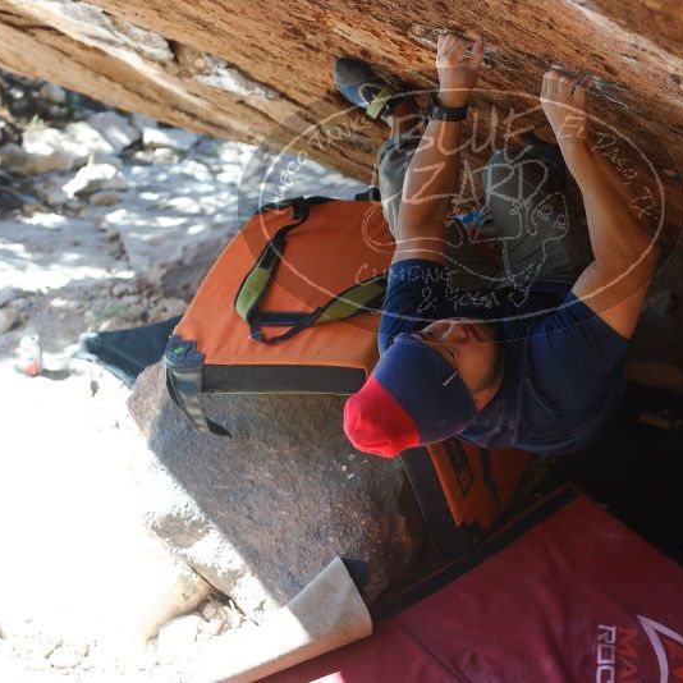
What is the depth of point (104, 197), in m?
5.723
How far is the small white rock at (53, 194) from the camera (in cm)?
579.7
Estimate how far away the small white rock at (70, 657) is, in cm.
270.1
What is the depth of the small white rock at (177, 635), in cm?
280.3
